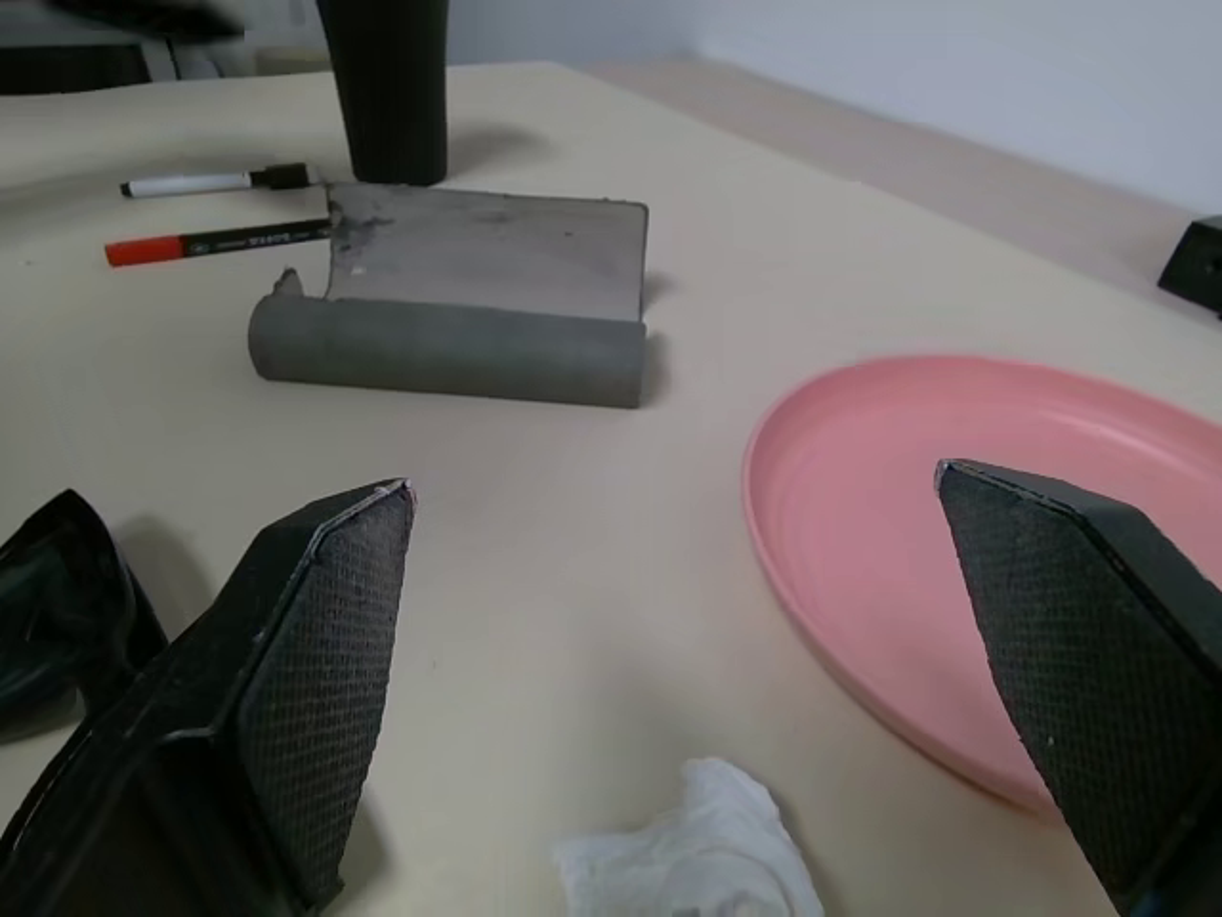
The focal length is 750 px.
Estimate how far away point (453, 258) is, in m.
0.350
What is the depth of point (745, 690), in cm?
19.9
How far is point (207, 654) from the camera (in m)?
0.061
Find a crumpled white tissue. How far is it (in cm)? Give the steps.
Location: (697, 853)
Edges: (573, 836), (791, 836)
Size in the image = 791 - 573 = 218 px
Actual size ≈ 4.7 cm
Depth = focal length * actual size / size in the image = 750 * 4.7 / 218 = 16.2 cm
